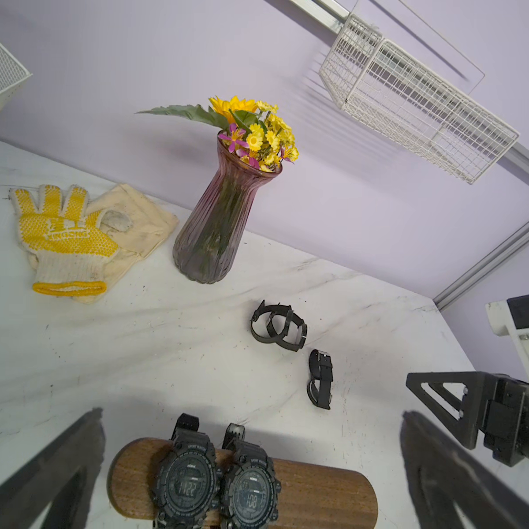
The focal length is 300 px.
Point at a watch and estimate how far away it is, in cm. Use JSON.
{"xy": [184, 491], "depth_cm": 22.3}
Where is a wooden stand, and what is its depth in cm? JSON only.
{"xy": [325, 497], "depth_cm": 28.1}
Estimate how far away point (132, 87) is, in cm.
49.5
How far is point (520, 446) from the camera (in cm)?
26.6
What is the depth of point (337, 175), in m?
0.631
